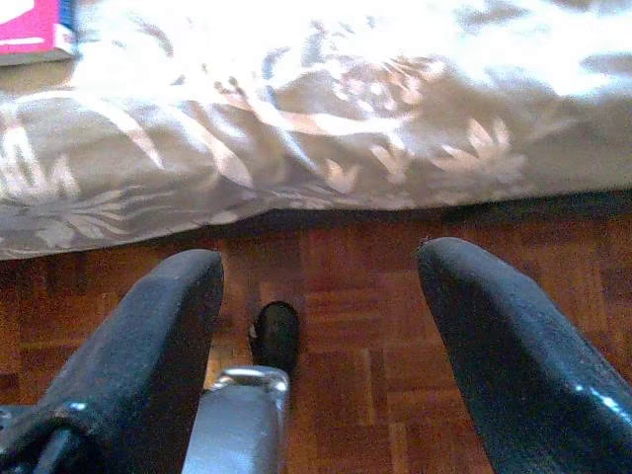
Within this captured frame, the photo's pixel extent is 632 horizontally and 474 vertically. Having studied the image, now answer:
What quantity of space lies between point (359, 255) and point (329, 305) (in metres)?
0.105

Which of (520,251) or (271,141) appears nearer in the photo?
(271,141)

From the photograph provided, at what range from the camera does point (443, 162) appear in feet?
1.062

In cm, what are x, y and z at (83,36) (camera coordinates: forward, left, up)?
(28.6, 16.8, 14.5)

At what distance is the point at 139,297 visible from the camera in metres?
0.071

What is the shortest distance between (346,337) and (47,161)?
0.531 meters

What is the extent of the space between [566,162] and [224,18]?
303 mm

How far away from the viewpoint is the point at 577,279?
709 millimetres

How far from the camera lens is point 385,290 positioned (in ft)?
2.305

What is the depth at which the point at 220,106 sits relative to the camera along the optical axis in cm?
29.9

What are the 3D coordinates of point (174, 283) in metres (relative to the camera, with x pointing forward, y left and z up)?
(0.076, 0.027, -0.009)

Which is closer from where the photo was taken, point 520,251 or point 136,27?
point 136,27

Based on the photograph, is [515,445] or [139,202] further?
[139,202]

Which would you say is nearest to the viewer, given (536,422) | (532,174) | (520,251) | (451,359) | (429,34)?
(536,422)

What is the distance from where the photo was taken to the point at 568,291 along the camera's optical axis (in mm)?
710

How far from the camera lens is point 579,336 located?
0.203ft

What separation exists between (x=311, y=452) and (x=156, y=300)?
0.732m

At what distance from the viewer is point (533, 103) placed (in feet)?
0.949

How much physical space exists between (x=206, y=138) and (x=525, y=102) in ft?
0.793

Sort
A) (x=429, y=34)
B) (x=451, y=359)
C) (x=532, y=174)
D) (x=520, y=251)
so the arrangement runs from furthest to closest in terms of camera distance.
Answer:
1. (x=520, y=251)
2. (x=532, y=174)
3. (x=429, y=34)
4. (x=451, y=359)

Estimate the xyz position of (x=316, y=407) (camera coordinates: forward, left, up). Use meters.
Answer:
(0.702, -0.004, -0.306)

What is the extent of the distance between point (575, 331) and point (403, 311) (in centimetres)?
65.9

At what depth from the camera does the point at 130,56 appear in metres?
0.292
